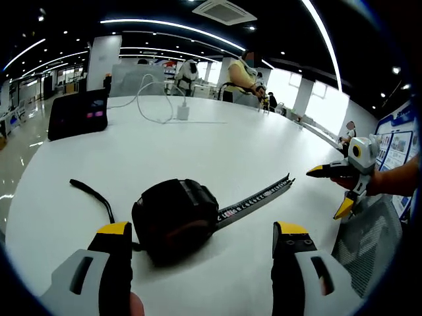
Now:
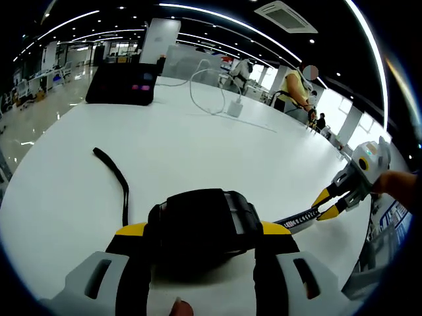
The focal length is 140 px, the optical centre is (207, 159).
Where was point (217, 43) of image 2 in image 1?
[159, 50]
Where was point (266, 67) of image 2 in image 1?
[210, 63]
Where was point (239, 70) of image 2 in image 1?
[182, 73]
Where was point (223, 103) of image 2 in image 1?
[171, 109]
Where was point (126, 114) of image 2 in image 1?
[88, 143]
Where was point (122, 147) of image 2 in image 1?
[93, 172]
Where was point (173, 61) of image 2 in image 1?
[118, 78]
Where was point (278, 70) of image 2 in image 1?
[222, 63]
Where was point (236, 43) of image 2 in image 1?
[177, 46]
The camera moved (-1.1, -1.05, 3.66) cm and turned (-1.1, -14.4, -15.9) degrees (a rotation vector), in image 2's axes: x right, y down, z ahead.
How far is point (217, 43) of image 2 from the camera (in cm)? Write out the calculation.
Same point in image 1: (159, 50)
Lens distortion: too large to triangulate
Estimated depth ≈ 470.9 cm
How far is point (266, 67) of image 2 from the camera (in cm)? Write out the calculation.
Same point in image 1: (210, 63)
Lens distortion: too large to triangulate
Estimated depth ≈ 515.7 cm
